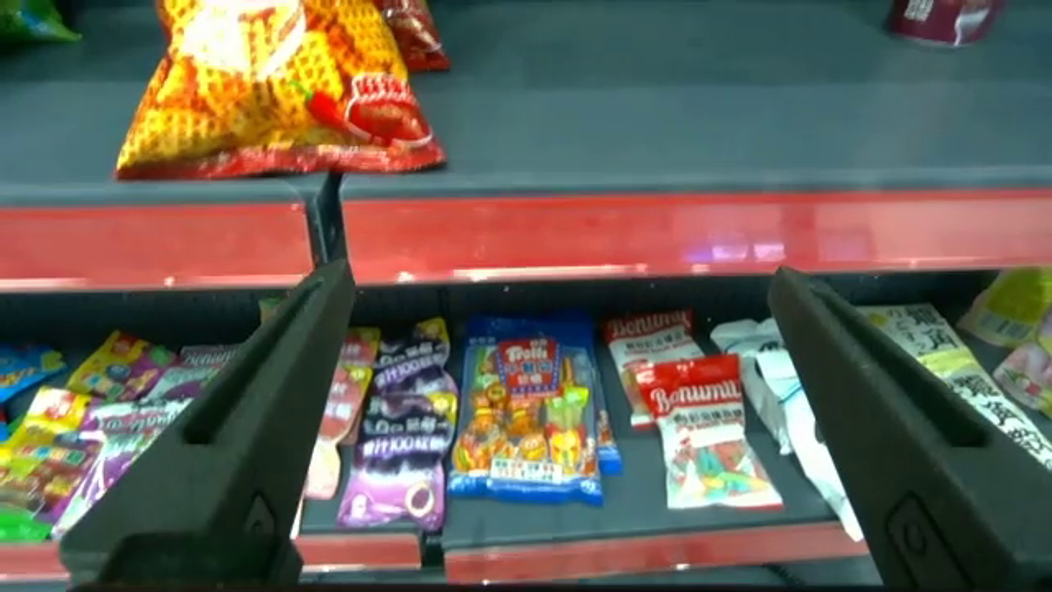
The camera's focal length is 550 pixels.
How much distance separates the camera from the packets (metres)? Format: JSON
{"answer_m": 0.526}
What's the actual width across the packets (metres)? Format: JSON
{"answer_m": 0.134}
